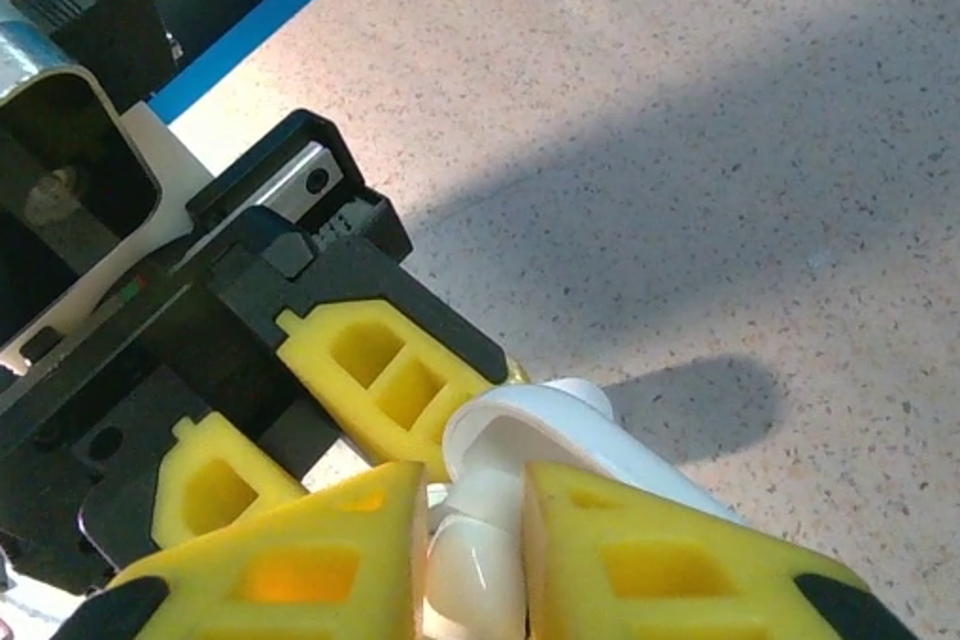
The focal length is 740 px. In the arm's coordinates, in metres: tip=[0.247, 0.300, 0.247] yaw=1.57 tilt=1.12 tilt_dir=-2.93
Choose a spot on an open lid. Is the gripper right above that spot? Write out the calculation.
Open lid: pixel (547, 425)
Going straight down, the gripper lands at: (486, 506)
Error right in the image ≈ 0.010 m
Error up in the image ≈ 0.008 m
Image right, in the arm's axes = (cos(yaw), sin(yaw)) = (cos(1.57), sin(1.57)) = (0.001, 1.000)
Image up, in the arm's axes = (-sin(yaw), cos(yaw)) = (-1.000, 0.001)
Move = error right · image right + error up · image up = 0.010 · (0.001, 1.000) + 0.008 · (-1.000, 0.001) = (-0.008, 0.010) m
New position = tip + move = (0.247, 0.300) + (-0.008, 0.010) = (0.239, 0.310) m
Distance to move = √((-0.008)² + 0.010²) = 0.013 m
Lined up (within 0.02 m)? 0.013 < 0.02, so yes
